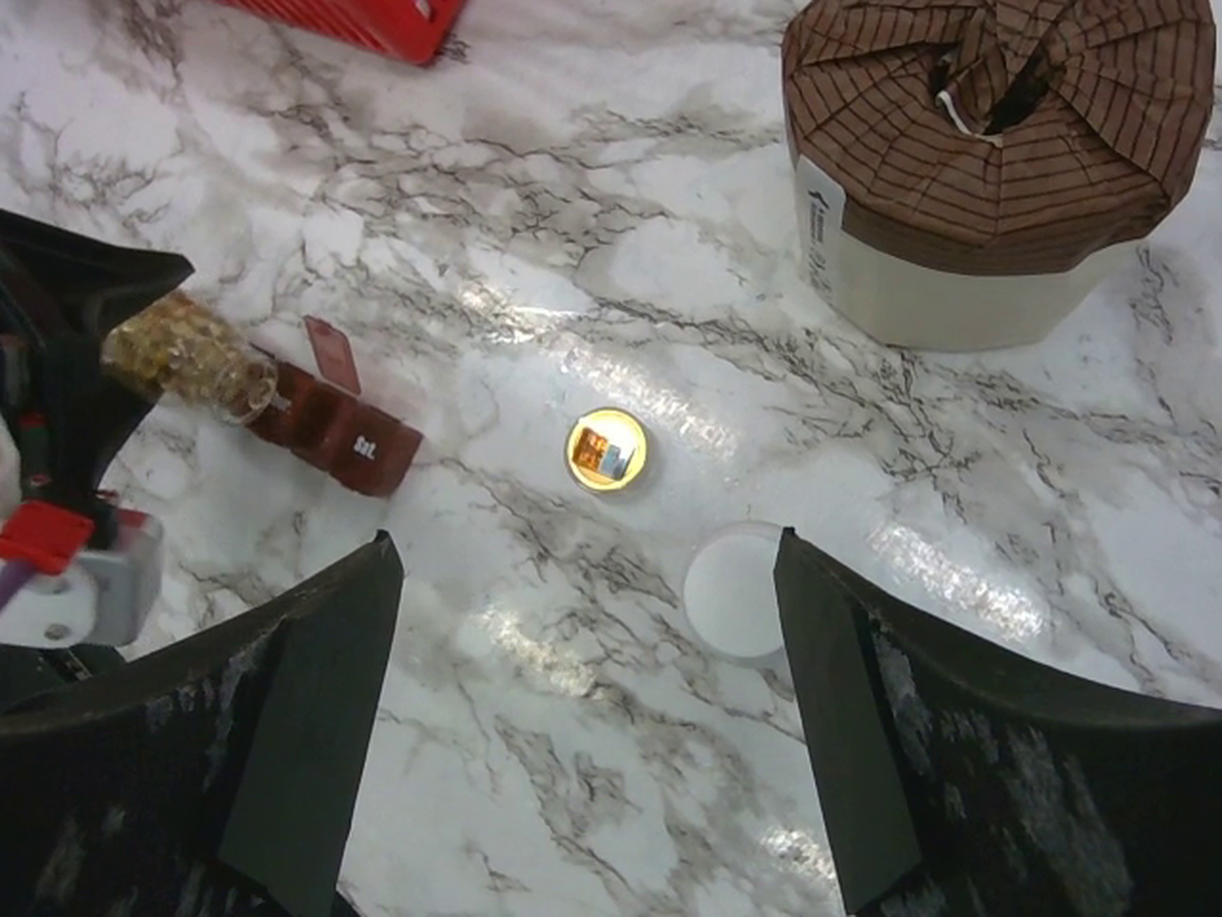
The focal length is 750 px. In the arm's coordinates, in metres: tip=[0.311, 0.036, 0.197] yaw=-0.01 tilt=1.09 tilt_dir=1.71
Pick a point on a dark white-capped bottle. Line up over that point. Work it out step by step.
Dark white-capped bottle: pixel (736, 593)
Going straight down, the gripper lands at: (680, 579)
Offset right in the image ≈ 0.018 m
Offset up in the image ≈ -0.005 m
Image right, in the arm's axes = (cos(yaw), sin(yaw)) = (cos(-0.01), sin(-0.01)) = (1.000, -0.010)
Image up, in the arm's axes = (-sin(yaw), cos(yaw)) = (0.010, 1.000)
Move = offset right × image right + offset up × image up = 0.018 × (1.000, -0.010) + (-0.005) × (0.010, 1.000) = (0.018, -0.005) m
New position = tip + move = (0.311, 0.036) + (0.018, -0.005) = (0.329, 0.031) m
Distance to move = √(0.018² + (-0.005)²) = 0.019 m
Lined up already (within 0.02 m)? 0.019 < 0.02, so yes
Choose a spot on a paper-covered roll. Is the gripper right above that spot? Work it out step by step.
Paper-covered roll: pixel (995, 153)
Going straight down, the gripper lands at: (680, 579)
Offset right in the image ≈ 0.100 m
Offset up in the image ≈ 0.116 m
Image right, in the arm's axes = (cos(yaw), sin(yaw)) = (cos(-0.01), sin(-0.01)) = (1.000, -0.010)
Image up, in the arm's axes = (-sin(yaw), cos(yaw)) = (0.010, 1.000)
Move = offset right × image right + offset up × image up = 0.100 × (1.000, -0.010) + 0.116 × (0.010, 1.000) = (0.101, 0.115) m
New position = tip + move = (0.311, 0.036) + (0.101, 0.115) = (0.412, 0.151) m
Distance to move = √(0.101² + 0.115²) = 0.153 m
Lined up (within 0.02 m)? 0.153 ≥ 0.02, so no
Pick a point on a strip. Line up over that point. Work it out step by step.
Strip: pixel (335, 425)
Going straight down, the gripper lands at: (680, 579)
Offset right in the image ≈ -0.182 m
Offset up in the image ≈ 0.081 m
Image right, in the arm's axes = (cos(yaw), sin(yaw)) = (cos(-0.01), sin(-0.01)) = (1.000, -0.010)
Image up, in the arm's axes = (-sin(yaw), cos(yaw)) = (0.010, 1.000)
Move = offset right × image right + offset up × image up = -0.182 × (1.000, -0.010) + 0.081 × (0.010, 1.000) = (-0.181, 0.083) m
New position = tip + move = (0.311, 0.036) + (-0.181, 0.083) = (0.130, 0.119) m
Distance to move = √((-0.181)² + 0.083²) = 0.199 m
Lined up already (within 0.02 m)? 0.199 ≥ 0.02, so no
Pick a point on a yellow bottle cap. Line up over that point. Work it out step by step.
Yellow bottle cap: pixel (606, 451)
Going straight down, the gripper lands at: (680, 579)
Offset right in the image ≈ -0.046 m
Offset up in the image ≈ 0.060 m
Image right, in the arm's axes = (cos(yaw), sin(yaw)) = (cos(-0.01), sin(-0.01)) = (1.000, -0.010)
Image up, in the arm's axes = (-sin(yaw), cos(yaw)) = (0.010, 1.000)
Move = offset right × image right + offset up × image up = -0.046 × (1.000, -0.010) + 0.060 × (0.010, 1.000) = (-0.045, 0.060) m
New position = tip + move = (0.311, 0.036) + (-0.045, 0.060) = (0.266, 0.096) m
Distance to move = √((-0.045)² + 0.060²) = 0.075 m
Lined up already (within 0.02 m)? 0.075 ≥ 0.02, so no
